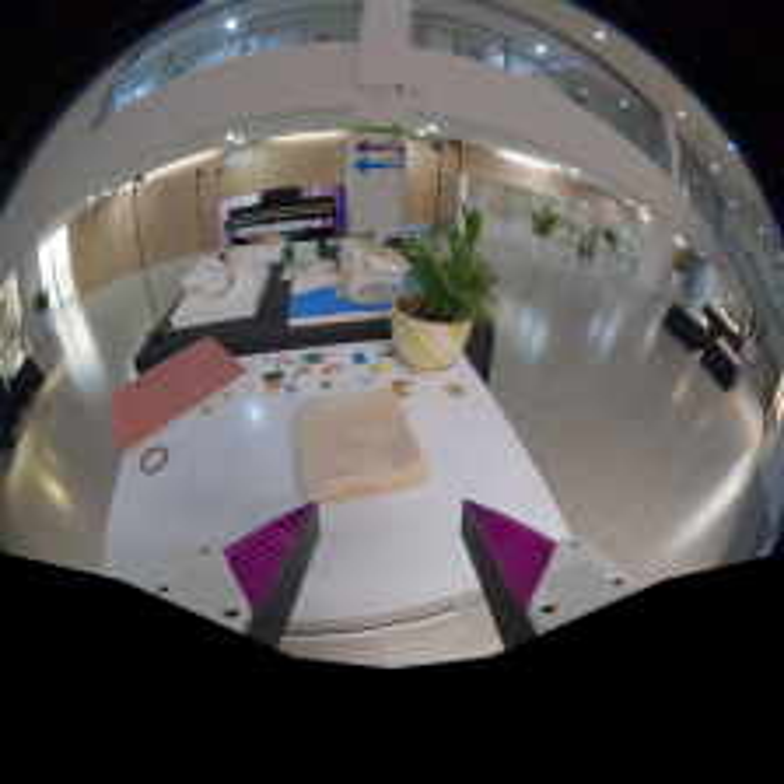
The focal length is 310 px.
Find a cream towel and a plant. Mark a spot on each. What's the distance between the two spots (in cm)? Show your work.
Cream towel: pixel (351, 446), depth ~ 49.8 cm
Plant: pixel (456, 285), depth ~ 54.9 cm
Difference in the image plane ~ 34.7 cm
Depth difference = 54.9 - 49.8 = 5.1 cm
Distance = sqrt(difference in the image plane**2 + depth difference**2) = sqrt(34.7**2 + 5.1**2) = 35.1 cm
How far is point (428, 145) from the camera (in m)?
4.18
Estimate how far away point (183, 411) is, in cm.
54.8
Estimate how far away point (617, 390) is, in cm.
207.2
